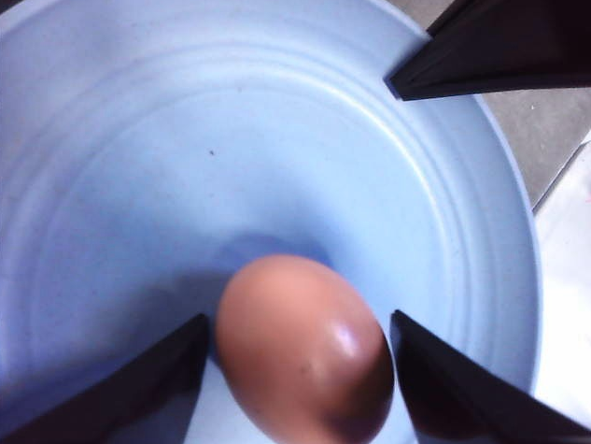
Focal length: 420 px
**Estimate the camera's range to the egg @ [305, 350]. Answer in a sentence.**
That's 10.4 cm.

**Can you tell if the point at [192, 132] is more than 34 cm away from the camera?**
no

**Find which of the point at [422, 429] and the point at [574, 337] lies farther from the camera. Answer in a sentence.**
I think the point at [574, 337].

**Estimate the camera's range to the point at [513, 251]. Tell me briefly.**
18.0 cm, roughly.

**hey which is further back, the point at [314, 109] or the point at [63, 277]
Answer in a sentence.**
The point at [314, 109] is the farther one.

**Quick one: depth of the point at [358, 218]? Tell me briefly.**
About 16.7 cm from the camera.

